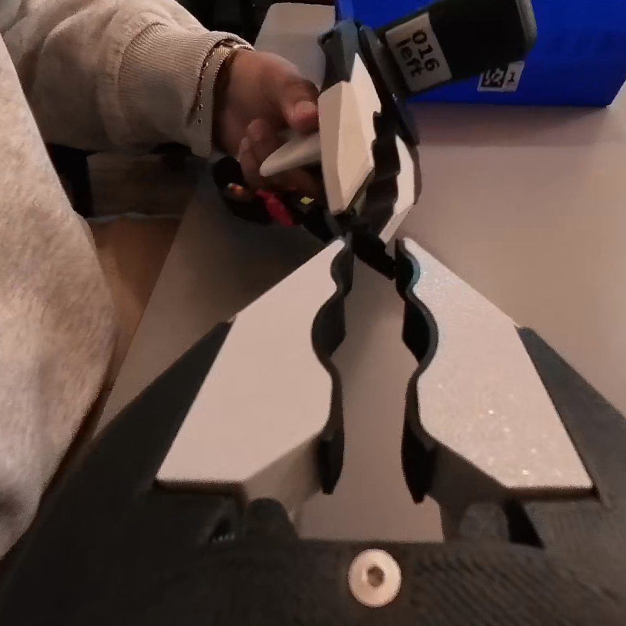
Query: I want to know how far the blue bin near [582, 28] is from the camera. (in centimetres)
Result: It's about 33.0 centimetres away.
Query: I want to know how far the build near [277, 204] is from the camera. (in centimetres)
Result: It's about 21.1 centimetres away.
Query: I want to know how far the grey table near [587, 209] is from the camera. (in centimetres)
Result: It's about 29.9 centimetres away.
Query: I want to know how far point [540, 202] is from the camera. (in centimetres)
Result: It's about 30.6 centimetres away.
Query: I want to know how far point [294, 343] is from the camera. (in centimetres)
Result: It's about 9.1 centimetres away.
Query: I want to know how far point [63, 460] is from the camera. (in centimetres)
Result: It's about 21.8 centimetres away.
